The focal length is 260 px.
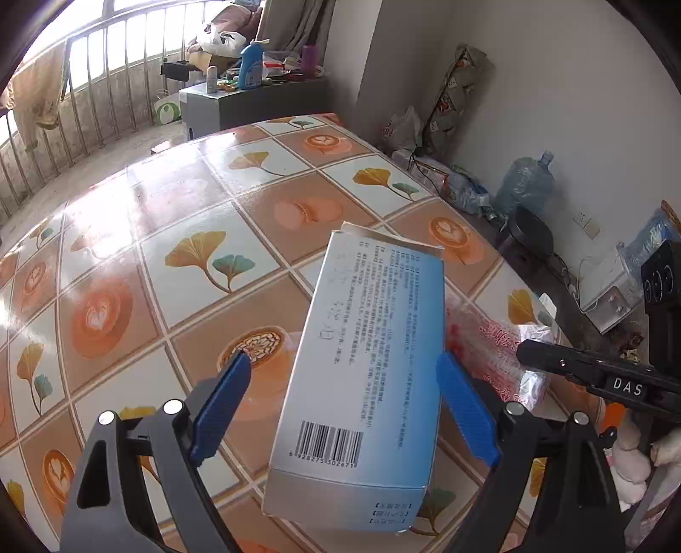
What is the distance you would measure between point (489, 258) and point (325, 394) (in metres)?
0.212

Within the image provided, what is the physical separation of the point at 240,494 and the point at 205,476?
21 millimetres

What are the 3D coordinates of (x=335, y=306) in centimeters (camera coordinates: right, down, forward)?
(-0.3, 1.0, 12.7)

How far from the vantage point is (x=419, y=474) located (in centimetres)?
8.6

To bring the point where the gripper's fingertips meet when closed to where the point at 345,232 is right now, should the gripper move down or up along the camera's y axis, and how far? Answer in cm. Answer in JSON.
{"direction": "up", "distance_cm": 6.7}

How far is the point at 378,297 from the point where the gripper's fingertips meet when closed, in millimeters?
35

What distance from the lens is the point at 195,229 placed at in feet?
0.621

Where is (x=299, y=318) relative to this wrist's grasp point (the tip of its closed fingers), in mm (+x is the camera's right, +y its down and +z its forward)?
(-26, -15, 32)

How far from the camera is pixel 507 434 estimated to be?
0.193 feet

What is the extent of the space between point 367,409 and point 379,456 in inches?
0.85

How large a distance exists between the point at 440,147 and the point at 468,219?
52.1cm

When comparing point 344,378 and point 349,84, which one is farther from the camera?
point 349,84

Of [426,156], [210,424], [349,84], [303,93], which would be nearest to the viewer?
[210,424]

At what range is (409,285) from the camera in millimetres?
139

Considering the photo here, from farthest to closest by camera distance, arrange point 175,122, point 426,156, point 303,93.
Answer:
point 175,122 > point 426,156 > point 303,93

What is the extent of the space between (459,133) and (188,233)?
162.8cm

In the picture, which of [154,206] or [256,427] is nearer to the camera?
[256,427]

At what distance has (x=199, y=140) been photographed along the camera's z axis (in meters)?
0.281

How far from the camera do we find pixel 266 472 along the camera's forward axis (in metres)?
0.106

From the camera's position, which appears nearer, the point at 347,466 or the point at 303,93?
the point at 347,466

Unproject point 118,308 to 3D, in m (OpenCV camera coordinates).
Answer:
(-0.160, 0.016, 0.138)

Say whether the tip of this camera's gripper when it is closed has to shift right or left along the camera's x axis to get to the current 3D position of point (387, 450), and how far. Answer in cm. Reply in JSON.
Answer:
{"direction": "right", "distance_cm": 1.9}

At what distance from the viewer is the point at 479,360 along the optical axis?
164mm

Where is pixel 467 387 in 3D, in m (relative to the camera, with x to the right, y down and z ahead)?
(0.046, 0.037, 0.082)

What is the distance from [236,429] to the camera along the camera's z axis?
0.117 metres

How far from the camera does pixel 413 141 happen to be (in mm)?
1242

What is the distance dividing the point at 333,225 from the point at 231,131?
0.242 meters
